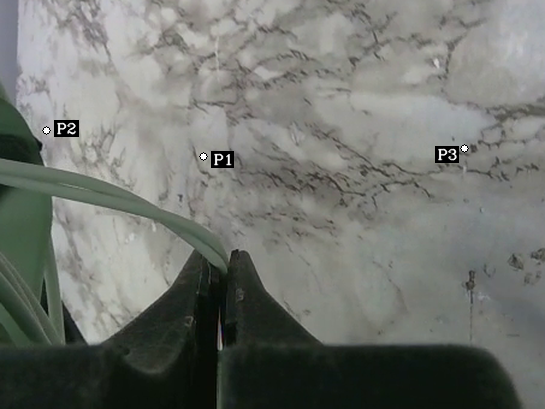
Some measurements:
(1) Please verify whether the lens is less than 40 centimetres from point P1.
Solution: yes
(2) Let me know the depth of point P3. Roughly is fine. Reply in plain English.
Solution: Maybe 16 centimetres.
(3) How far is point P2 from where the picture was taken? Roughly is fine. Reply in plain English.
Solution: Somewhere near 55 centimetres.
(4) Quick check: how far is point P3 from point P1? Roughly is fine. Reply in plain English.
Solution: About 16 centimetres apart.
